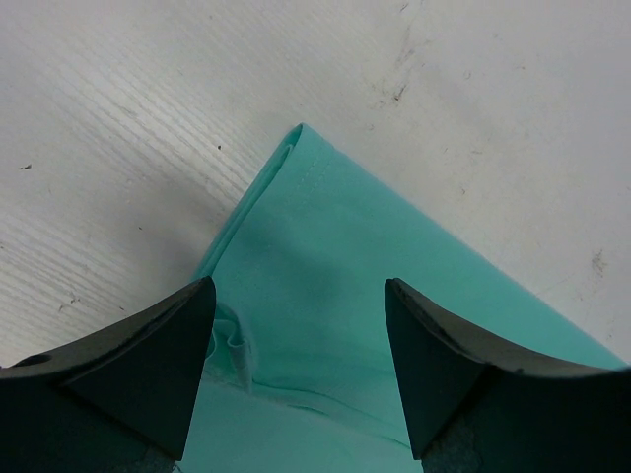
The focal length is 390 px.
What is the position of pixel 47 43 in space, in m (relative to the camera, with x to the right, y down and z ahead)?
(-0.102, -0.076, 0.147)

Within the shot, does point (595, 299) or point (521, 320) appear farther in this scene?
point (595, 299)

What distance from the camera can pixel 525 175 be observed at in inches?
9.22

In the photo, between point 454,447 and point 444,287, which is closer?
point 454,447

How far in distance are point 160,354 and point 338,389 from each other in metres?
0.130

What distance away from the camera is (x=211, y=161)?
0.173 m

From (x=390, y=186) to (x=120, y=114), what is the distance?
13.1cm

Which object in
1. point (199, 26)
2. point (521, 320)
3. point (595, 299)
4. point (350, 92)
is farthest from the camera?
point (595, 299)

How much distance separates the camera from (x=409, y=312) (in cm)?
11.2

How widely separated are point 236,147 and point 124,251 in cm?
6.7

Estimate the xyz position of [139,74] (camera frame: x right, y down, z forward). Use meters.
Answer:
(-0.072, -0.069, 0.159)

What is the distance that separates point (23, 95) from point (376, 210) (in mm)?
159

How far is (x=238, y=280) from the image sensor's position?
180 mm

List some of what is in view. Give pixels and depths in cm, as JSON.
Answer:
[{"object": "scuffed white tabletop", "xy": [148, 108], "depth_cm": 16.2}]

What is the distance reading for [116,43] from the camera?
0.155 m

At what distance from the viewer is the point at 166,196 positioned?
0.553 ft

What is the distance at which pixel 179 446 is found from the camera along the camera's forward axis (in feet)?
0.363

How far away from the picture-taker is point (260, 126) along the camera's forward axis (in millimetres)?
178
